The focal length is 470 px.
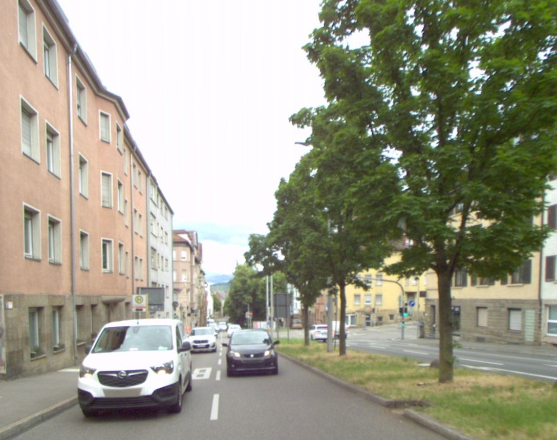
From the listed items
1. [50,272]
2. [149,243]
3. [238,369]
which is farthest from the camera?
[149,243]

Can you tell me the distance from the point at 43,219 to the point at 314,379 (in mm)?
9765

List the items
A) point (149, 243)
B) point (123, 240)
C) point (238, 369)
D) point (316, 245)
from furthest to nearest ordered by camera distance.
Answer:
point (149, 243), point (123, 240), point (316, 245), point (238, 369)

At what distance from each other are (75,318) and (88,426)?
10.2m

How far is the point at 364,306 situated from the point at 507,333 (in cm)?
4618

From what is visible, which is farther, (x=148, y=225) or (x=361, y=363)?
(x=148, y=225)

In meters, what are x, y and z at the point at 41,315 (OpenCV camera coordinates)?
(-7.47, 2.93, 13.85)

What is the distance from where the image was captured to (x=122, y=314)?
24.4m

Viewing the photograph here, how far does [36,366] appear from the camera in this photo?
12817 mm

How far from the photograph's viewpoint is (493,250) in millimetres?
8772

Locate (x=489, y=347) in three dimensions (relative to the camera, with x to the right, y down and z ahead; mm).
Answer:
(12684, 7791, 28135)

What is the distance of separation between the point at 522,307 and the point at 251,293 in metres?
51.0

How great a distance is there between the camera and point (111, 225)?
21867 mm

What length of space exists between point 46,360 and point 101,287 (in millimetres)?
7197

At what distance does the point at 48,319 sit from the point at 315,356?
10970 mm

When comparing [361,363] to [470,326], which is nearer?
[361,363]

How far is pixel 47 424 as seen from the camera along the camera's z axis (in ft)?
24.7

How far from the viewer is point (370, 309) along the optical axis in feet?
253

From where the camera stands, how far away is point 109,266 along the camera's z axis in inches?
852

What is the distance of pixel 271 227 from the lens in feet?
94.7

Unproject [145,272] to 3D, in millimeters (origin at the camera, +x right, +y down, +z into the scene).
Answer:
(-9646, 3731, 32696)

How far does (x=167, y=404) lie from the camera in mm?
7380

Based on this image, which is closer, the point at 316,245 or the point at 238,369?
the point at 238,369
